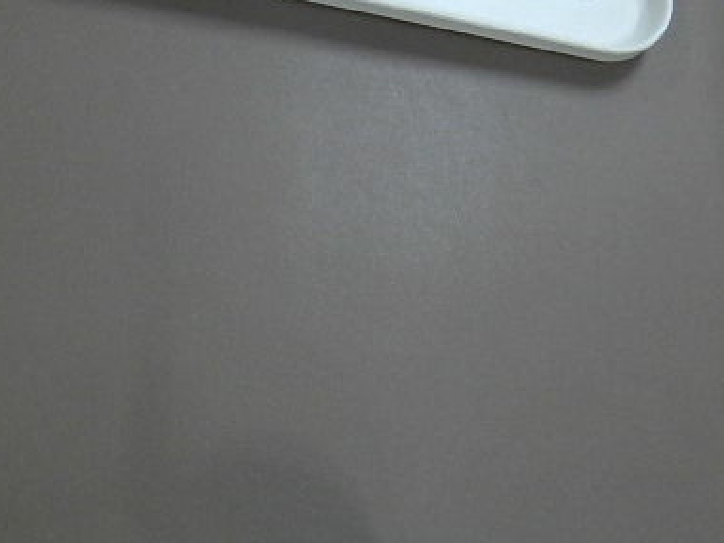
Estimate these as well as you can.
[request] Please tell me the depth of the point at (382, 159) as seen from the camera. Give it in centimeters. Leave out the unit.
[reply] 32.2
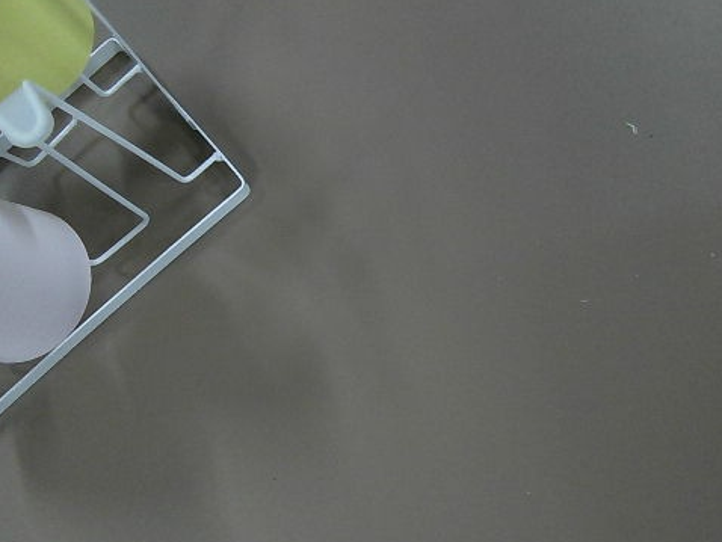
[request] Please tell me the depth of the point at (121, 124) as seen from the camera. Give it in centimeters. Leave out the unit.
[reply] 43.6
